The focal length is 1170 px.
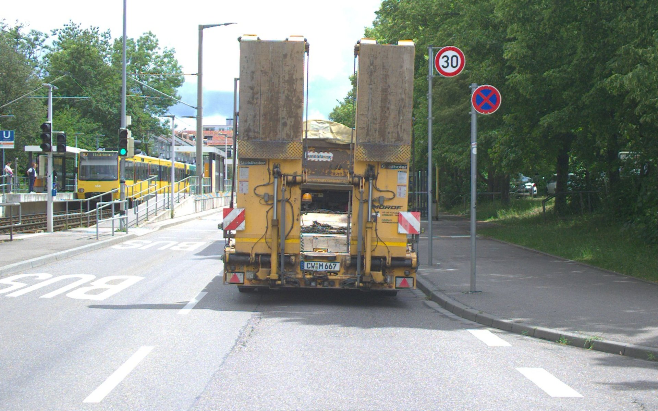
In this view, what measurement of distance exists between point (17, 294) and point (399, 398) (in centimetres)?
861

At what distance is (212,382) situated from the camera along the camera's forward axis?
30.8 feet

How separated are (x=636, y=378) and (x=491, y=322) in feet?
12.3

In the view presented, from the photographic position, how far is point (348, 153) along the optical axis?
83.7 ft

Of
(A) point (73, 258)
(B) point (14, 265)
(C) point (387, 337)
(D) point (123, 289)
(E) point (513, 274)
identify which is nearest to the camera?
(C) point (387, 337)

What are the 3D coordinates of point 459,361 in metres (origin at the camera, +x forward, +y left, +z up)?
(10.86, -1.22, -1.47)

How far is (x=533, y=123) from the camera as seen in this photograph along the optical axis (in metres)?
29.3

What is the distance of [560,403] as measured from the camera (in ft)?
29.0

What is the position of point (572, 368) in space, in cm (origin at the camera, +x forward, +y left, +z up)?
(1059, -221, -150)

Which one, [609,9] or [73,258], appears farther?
[73,258]

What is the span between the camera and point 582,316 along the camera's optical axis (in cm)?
1411

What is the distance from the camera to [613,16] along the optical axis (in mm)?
19970

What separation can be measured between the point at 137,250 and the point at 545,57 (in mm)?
11505

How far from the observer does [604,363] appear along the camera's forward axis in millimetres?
11027

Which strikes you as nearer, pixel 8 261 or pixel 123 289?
pixel 123 289

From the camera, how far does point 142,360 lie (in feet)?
34.4

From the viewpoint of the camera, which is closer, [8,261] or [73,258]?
[8,261]

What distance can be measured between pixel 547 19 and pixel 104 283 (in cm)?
792

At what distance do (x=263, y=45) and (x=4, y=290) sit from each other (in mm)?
5427

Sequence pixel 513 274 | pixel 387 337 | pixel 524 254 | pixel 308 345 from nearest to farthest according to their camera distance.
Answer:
pixel 308 345, pixel 387 337, pixel 513 274, pixel 524 254

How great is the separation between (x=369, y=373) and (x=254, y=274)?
4682 millimetres

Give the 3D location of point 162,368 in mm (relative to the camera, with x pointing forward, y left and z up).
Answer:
(10095, 1415, -1425)

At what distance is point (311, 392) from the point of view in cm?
901
